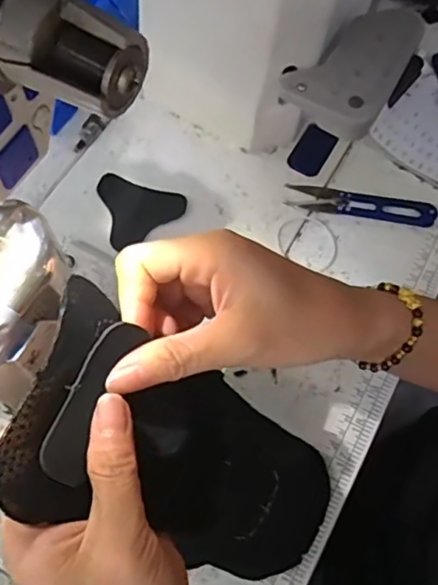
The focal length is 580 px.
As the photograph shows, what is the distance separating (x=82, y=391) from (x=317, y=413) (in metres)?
0.201

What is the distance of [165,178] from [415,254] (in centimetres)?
20.4

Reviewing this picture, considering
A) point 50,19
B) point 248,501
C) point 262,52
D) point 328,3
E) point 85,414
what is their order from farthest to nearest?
1. point 262,52
2. point 328,3
3. point 248,501
4. point 85,414
5. point 50,19

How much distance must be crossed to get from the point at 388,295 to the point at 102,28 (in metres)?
0.218

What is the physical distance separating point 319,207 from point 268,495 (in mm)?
229

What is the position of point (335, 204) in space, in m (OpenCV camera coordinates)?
(0.093, -0.069, 0.457)

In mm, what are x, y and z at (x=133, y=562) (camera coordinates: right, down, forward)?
(-31, 99, 216)

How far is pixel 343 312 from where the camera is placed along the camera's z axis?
0.858 feet

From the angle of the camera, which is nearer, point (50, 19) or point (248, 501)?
point (50, 19)

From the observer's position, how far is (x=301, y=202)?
459 millimetres

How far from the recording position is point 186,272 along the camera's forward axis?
25.7 cm

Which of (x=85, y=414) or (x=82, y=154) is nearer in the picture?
(x=85, y=414)

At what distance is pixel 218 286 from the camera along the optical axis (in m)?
0.252

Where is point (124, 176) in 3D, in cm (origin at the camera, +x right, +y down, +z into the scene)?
(-7.3, -9.1, 46.5)

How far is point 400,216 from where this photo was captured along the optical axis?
17.62 inches

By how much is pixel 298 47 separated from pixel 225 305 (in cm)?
23.0

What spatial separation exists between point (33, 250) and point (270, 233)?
23.5cm

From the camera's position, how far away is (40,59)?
11.9cm

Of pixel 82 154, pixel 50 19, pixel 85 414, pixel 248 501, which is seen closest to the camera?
pixel 50 19

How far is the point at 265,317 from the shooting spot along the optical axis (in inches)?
9.86

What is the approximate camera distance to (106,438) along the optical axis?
238mm

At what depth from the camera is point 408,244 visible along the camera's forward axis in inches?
17.51
